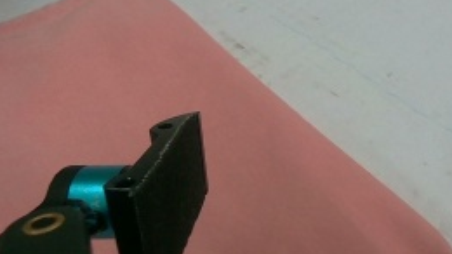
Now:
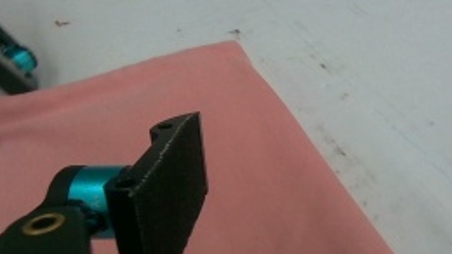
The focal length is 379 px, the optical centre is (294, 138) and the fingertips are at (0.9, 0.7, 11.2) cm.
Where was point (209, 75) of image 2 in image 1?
[124, 10]
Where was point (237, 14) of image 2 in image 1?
out of view
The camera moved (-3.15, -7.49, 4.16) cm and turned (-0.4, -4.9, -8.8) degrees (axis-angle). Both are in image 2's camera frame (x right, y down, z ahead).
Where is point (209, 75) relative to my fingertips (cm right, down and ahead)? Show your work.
Match in image 1: (124, 10)
Lens distortion: small
Without the rotation = (124, 10) rotated by (0.4, 4.9, 8.8) degrees = (182, -10)
Shift in y = -10 - 75 = -85 px
Pixels from centre = -10 - 138 = -148 px
Depth = (focal length · move down - pixels from centre · move ahead) / shift = (379 · (-7.49) - (-148) · 4.16) / (-85) = (-2838.71 - (-615.68)) / (-85) = -2223.03 / (-85) = 26.2 cm
Right of the camera = (x - centre x) · depth / focal length = (209 - 294) · 26.2 / 379 = -5.9 cm
Down from the camera = (y - centre y) · depth / focal length = (75 - 138) · 26.2 / 379 = -4.4 cm
Offset = (right, down, depth) - fingertips = (-5.9, -4.4, 26.2) - (0.9, 0.7, 11.2) = (-6.8, -5.1, 15.0) cm
Between the fingers? no
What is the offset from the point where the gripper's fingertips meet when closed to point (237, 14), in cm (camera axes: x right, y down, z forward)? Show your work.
Match in image 1: out of view, so can't triangulate
Depth ≈ 30.3 cm
Right of the camera = (x - centre x) · depth / focal length = (237 - 294) · 30.3 / 379 = -4.6 cm
Down from the camera = (y - centre y) · depth / focal length = (14 - 138) · 30.3 / 379 = -9.9 cm
Offset = (right, down, depth) - fingertips = (-4.6, -9.9, 30.3) - (0.9, 0.7, 11.2) = (-5.5, -10.6, 19.1) cm
Between the fingers? no
